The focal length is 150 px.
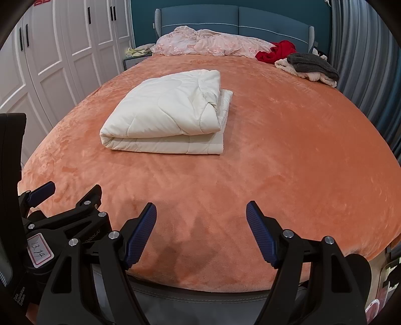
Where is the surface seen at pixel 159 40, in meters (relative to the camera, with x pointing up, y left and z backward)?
(1.274, 0.426, -1.187)

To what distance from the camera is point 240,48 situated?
1053 mm

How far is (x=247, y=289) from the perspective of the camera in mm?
142

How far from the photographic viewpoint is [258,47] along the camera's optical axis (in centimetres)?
103.7

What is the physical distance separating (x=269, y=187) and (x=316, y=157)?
0.551ft

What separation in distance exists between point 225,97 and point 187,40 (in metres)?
1.273

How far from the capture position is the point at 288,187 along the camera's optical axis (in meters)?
0.244

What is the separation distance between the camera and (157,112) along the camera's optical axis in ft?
0.820

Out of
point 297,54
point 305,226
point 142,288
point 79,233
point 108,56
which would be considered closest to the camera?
point 79,233

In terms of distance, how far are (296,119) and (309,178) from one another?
0.229m

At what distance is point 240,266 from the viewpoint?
0.167 metres

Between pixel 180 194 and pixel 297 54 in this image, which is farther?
pixel 297 54

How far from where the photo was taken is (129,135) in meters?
0.270

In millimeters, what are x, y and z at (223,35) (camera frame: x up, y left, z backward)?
(1214, -218, -1091)

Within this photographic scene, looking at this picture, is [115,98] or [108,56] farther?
[108,56]

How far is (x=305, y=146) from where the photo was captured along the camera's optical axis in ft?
1.023

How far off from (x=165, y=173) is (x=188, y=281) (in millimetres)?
186
